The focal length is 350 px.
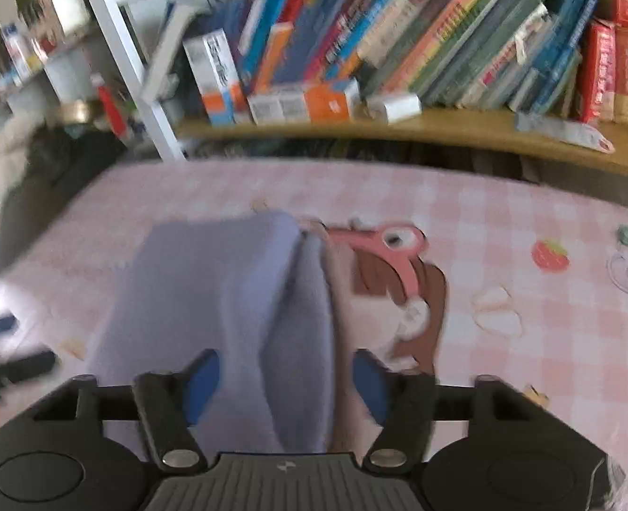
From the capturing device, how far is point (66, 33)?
1.348 feet

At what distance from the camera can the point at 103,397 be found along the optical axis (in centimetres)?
7.1

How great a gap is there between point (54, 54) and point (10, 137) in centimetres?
23.2

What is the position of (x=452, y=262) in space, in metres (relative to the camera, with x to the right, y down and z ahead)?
(0.116, 0.005, 0.278)

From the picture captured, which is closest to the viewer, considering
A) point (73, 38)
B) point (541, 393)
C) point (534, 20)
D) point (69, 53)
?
point (541, 393)

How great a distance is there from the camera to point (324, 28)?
395 millimetres

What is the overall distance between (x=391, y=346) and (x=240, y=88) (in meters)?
0.453

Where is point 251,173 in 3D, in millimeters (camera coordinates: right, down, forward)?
(-82, -110, 457)

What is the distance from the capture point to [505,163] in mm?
475

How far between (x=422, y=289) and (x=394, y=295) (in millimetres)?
22

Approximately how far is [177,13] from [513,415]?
542 millimetres

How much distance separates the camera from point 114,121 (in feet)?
1.912

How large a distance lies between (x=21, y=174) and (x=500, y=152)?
0.954 meters

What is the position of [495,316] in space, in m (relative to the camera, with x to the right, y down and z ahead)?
(0.135, 0.043, 0.233)

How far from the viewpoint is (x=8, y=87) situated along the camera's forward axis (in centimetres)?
71.5

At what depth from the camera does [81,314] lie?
325 millimetres

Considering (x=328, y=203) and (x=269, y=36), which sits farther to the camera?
(x=269, y=36)

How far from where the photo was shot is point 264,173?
0.450m

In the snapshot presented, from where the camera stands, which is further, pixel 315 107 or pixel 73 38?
pixel 73 38

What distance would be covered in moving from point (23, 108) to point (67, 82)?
0.373m

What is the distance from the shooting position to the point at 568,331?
20.6cm

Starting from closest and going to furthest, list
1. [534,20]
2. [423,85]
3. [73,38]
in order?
[534,20] → [423,85] → [73,38]

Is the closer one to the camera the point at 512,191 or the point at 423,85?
the point at 512,191
